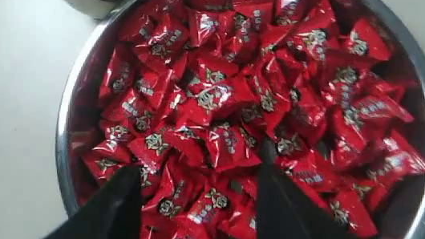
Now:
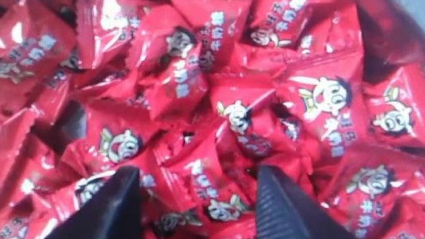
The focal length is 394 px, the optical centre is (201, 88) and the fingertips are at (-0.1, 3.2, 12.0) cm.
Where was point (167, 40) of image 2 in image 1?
[234, 18]
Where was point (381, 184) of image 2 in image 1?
[352, 78]
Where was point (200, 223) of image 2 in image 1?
[262, 116]
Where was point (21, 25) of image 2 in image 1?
[166, 26]
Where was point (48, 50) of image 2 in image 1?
[178, 37]
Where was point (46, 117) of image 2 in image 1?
[176, 77]
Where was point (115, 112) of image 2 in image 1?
[212, 61]
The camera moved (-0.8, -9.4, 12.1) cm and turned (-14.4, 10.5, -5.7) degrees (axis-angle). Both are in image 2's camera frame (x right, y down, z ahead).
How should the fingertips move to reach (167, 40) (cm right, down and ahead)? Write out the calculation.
Match in image 1: (234, 18)
Lens distortion: small
Corrected for the turn = (234, 18) rotated by (14.4, -10.5, 5.7) degrees = (174, -91)
Parallax in y = -91 - 40 = -131 px
Pixels from centre = -91 - 88 = -179 px
Depth = (focal length · move down - pixels from centre · move ahead) / parallax = (394 · (-9.4) - (-179) · 12.1) / (-131) = (-3703.6 - (-2165.9)) / (-131) = -1537.7 / (-131) = 11.7 cm
Right of the camera = (x - centre x) · depth / focal length = (167 - 201) · 11.7 / 394 = -1.0 cm
Down from the camera = (y - centre y) · depth / focal length = (40 - 88) · 11.7 / 394 = -1.4 cm
From the fingertips = (right, down, depth) - fingertips = (-1.0, -1.4, 11.7) - (-0.1, 3.2, 12.0) = (-0.9, -4.6, -0.3) cm
Between the fingers? no
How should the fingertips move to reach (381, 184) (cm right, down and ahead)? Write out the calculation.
Match in image 1: (352, 78)
Lens distortion: small
Corrected for the turn = (352, 78) rotated by (14.4, -10.5, 5.7) degrees = (282, -9)
Parallax in y = -9 - 184 = -193 px
Pixels from centre = -9 - 88 = -97 px
Depth = (focal length · move down - pixels from centre · move ahead) / parallax = (394 · (-9.4) - (-97) · 12.1) / (-193) = (-3703.6 - (-1173.7)) / (-193) = -2529.9 / (-193) = 13.1 cm
Right of the camera = (x - centre x) · depth / focal length = (381 - 201) · 13.1 / 394 = 6.0 cm
Down from the camera = (y - centre y) · depth / focal length = (184 - 88) · 13.1 / 394 = 3.2 cm
From the fingertips = (right, down, depth) - fingertips = (6.0, 3.2, 13.1) - (-0.1, 3.2, 12.0) = (6.1, 0.0, 1.1) cm
Between the fingers? no
